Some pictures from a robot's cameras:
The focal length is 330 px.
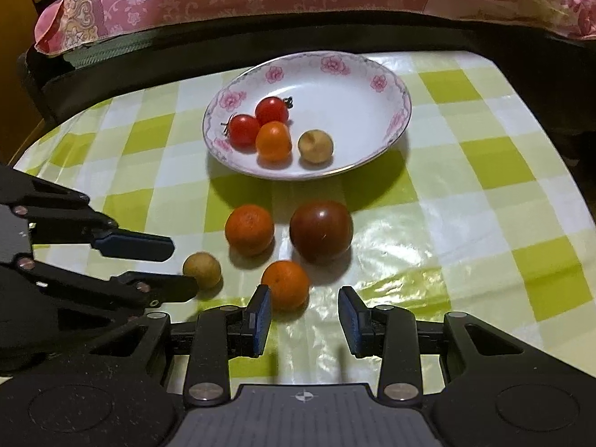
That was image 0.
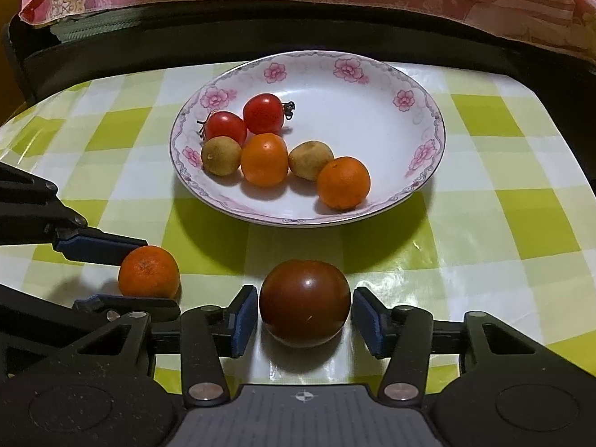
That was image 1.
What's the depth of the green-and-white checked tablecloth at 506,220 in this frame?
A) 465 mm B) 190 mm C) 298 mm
B) 190 mm
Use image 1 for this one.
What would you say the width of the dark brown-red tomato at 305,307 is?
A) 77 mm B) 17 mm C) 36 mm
C) 36 mm
